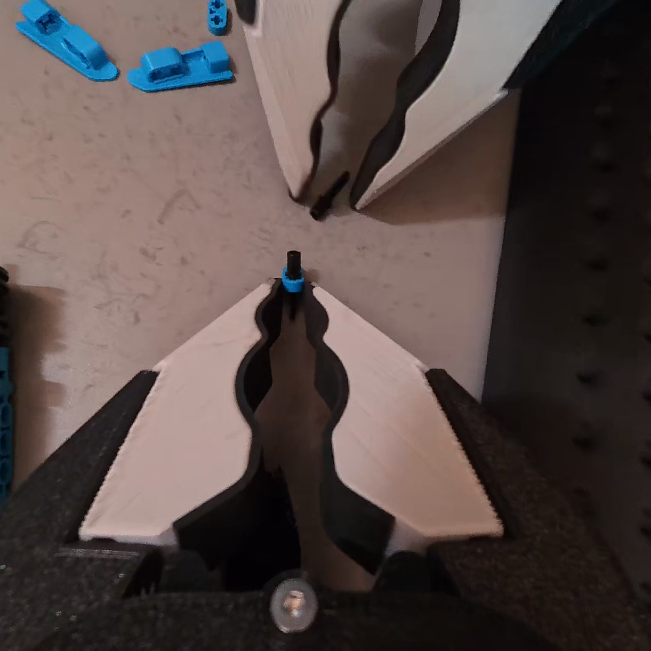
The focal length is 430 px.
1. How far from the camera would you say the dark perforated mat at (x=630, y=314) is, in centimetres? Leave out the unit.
16.0
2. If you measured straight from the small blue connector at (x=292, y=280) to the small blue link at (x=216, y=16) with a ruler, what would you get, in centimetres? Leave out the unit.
11.9
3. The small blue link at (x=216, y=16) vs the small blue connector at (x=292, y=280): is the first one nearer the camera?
No
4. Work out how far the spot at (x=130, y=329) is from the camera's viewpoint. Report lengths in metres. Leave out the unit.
0.140
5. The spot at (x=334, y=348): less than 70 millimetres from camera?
No
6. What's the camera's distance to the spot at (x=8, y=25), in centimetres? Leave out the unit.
15.6
